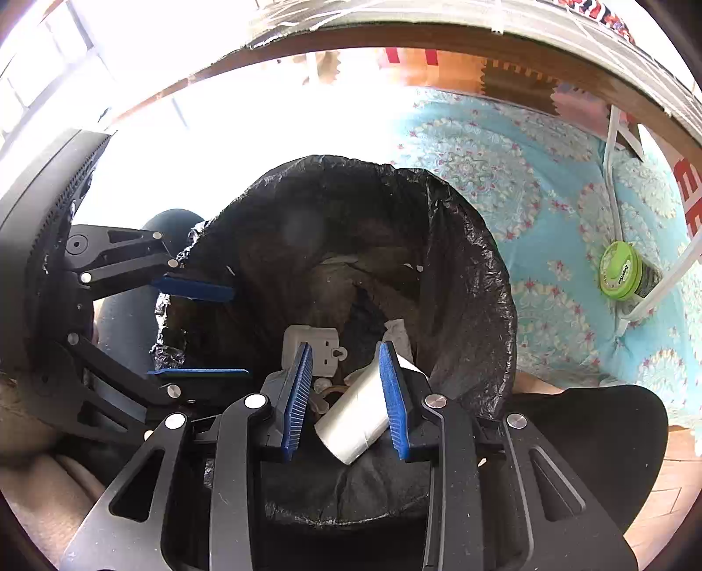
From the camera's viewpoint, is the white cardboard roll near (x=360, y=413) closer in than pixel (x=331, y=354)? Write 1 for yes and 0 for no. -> 1
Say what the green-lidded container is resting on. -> It is on a light blue floral fabric surface.
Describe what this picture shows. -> A black gripper with blue pads is over a round bin lined with a black bag that holds a white roll and some grey pieces, with blue floral fabric and a green-lidded container nearby.
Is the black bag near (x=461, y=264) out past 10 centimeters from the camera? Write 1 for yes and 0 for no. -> 1
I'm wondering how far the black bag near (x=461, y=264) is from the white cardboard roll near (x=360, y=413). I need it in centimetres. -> 12.8 centimeters.
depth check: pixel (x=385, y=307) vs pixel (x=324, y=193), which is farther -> Pixel (x=385, y=307).
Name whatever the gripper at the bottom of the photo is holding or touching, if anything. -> It doesn't appear to be gripping anything.
